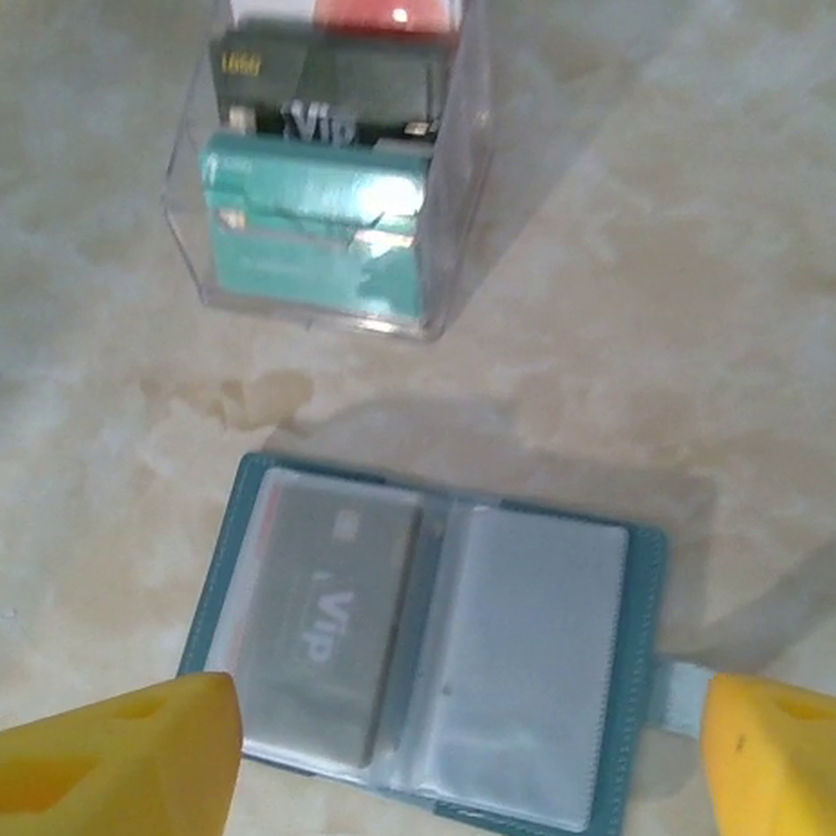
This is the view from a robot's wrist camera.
1. Tell me if the card holder @ column 529, row 676 is on the left or right side of the fingertips as seen in the image.
Right.
2. Would advancing the gripper 0.08 m along its pointing direction carry the fingertips beyond the point level with the grey card? Answer yes or no.
No.
3. To widen the gripper's gap from the grey card, is a move to the left or to the right needed?
Right.
